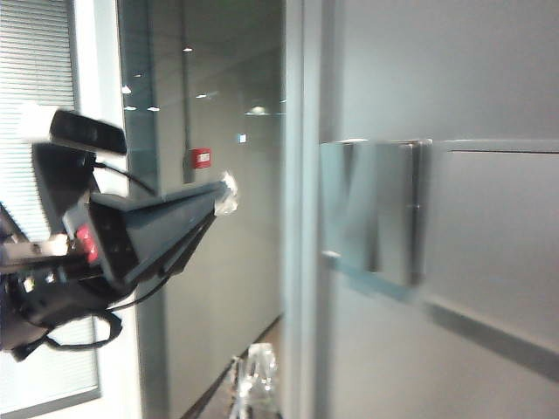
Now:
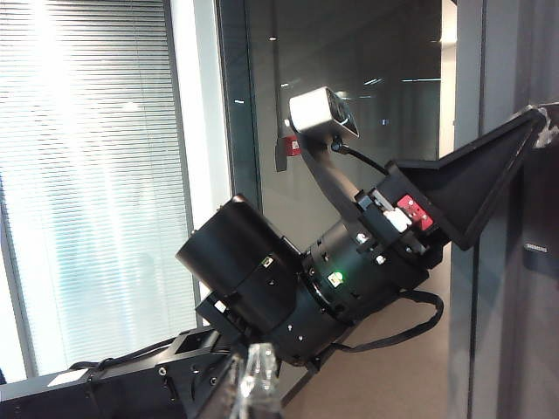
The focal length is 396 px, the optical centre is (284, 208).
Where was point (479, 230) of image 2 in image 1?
moved
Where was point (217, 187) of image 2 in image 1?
hidden
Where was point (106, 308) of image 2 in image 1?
out of view
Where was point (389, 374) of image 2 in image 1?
hidden
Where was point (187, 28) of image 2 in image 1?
[93, 32]
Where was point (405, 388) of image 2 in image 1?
hidden
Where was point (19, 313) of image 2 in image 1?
out of view
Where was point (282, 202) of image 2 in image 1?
hidden
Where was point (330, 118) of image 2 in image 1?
moved
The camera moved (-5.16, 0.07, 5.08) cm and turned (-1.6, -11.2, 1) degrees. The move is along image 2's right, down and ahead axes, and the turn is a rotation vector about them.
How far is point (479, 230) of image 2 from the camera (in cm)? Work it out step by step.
Same point in image 1: it moved, so can't triangulate
Depth by eye ≈ 20.9 cm
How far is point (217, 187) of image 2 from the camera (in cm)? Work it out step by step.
Same point in image 1: hidden, so can't triangulate
Depth by eye ≈ 170.6 cm
